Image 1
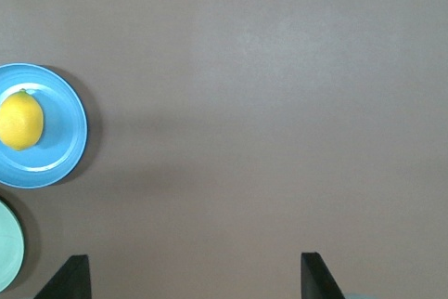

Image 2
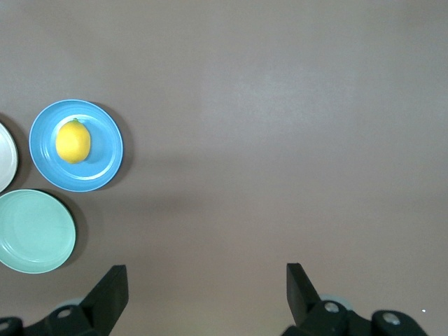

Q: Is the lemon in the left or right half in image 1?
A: left
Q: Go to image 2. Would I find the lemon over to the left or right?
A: left
